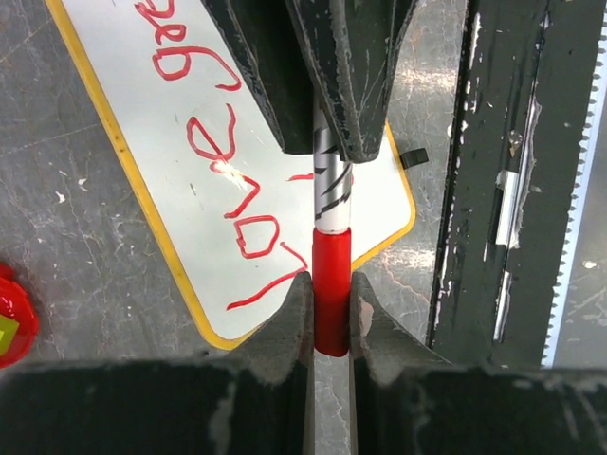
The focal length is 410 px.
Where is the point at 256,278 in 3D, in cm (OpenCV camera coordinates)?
(-2.8, 3.1, 25.4)

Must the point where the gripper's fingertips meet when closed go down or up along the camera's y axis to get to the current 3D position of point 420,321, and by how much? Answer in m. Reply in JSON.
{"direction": "down", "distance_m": 0.074}

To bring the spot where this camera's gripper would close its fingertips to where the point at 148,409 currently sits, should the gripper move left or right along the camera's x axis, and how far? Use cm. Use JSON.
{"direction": "left", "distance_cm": 2.3}

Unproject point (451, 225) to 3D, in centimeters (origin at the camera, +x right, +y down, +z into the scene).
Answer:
(14.1, -0.2, 37.7)

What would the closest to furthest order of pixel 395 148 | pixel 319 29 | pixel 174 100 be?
pixel 319 29
pixel 174 100
pixel 395 148

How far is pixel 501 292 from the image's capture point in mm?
383

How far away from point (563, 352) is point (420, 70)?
1.026 ft

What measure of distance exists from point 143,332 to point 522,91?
0.42 meters

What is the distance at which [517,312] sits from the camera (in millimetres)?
386

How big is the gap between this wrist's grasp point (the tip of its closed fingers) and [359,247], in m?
0.16

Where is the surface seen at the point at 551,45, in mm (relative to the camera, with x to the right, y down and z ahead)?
(217, -160, 340)

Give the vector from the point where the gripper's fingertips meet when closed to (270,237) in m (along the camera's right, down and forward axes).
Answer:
(-0.032, -0.013, 0.114)

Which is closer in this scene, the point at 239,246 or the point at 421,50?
the point at 239,246

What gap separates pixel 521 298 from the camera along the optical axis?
38.3cm

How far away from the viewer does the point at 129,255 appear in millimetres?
398

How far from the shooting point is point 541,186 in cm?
36.3

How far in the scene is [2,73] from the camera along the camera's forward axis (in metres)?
0.37

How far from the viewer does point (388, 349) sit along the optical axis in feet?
0.26

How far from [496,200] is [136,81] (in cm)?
31.2

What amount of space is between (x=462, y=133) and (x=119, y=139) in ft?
0.92

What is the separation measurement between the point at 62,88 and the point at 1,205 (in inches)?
4.79

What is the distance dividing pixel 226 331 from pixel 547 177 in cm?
31.5

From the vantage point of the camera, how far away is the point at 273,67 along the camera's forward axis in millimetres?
86

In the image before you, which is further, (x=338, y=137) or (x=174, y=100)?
(x=174, y=100)

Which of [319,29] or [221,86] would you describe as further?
[221,86]

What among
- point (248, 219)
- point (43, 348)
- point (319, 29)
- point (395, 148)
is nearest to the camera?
point (319, 29)

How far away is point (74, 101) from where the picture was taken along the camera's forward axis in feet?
1.23
